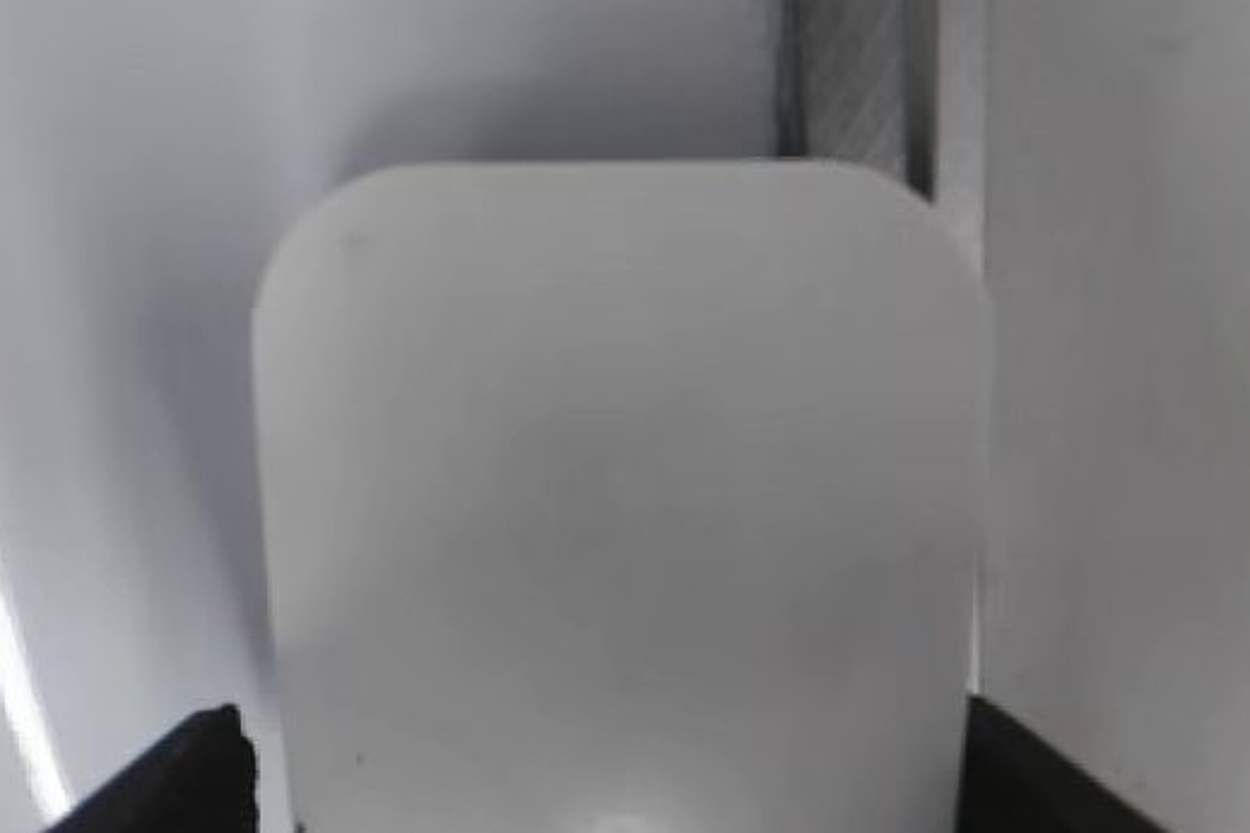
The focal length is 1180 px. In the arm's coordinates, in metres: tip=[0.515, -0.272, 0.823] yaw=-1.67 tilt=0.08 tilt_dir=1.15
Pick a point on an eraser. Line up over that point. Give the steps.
Eraser: at (612, 482)
Going straight down, the gripper lands at: (581, 781)
Gap right in the image ~ 0.003 m
Gap up in the image ~ 0.035 m
Image right, in the arm's axes = (cos(yaw), sin(yaw)) = (cos(-1.67), sin(-1.67)) = (-0.099, -0.995)
Image up, in the arm's axes = (-sin(yaw), cos(yaw)) = (0.995, -0.099)
Move = gap right * image right + gap up * image up = 0.003 * (-0.099, -0.995) + 0.035 * (0.995, -0.099) = (0.035, -0.006) m
New position = tip + move = (0.515, -0.272) + (0.035, -0.006) = (0.550, -0.278) m
Length of the move = sqrt(0.035**2 + (-0.006)**2) = 0.036 m
Lined up before moving (within 0.02 m)? 0.036 >= 0.02, so no
